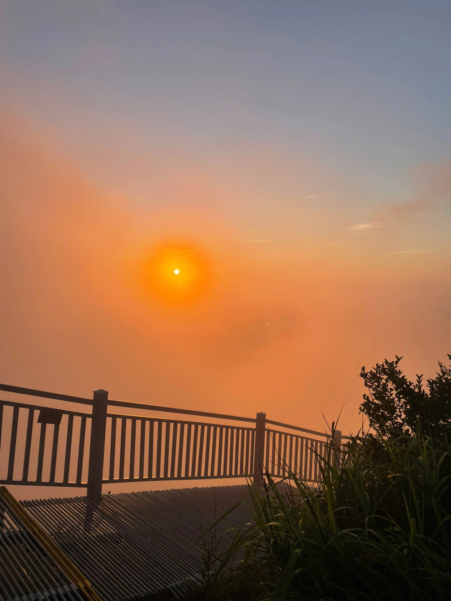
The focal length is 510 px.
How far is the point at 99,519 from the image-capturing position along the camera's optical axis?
17.9 feet

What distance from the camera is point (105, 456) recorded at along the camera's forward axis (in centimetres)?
689

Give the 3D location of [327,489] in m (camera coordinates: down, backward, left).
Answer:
(1.14, -3.11, -0.61)

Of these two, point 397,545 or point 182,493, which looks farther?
point 182,493

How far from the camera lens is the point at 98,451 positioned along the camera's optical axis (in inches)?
271

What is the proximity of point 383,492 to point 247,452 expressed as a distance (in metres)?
6.35

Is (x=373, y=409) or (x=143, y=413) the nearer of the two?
(x=373, y=409)

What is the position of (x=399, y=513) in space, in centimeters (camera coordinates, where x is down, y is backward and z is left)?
(127, -308, -104)

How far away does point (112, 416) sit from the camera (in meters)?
7.09

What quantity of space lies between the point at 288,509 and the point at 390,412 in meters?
2.27

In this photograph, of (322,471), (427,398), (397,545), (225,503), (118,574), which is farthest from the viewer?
(225,503)

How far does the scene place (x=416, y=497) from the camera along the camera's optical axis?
312cm

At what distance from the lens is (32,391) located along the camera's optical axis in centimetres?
636

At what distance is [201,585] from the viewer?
3801 mm

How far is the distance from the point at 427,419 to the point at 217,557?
2.36m

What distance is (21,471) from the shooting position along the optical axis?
6.09 m

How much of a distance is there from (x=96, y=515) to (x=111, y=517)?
0.16 m

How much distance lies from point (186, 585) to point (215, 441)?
4762 millimetres

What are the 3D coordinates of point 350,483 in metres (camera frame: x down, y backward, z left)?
(1.13, -3.17, -0.77)

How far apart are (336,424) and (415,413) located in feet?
6.18

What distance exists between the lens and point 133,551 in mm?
4602

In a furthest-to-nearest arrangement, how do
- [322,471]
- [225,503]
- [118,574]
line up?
[225,503] → [118,574] → [322,471]

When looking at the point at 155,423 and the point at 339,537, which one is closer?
the point at 339,537
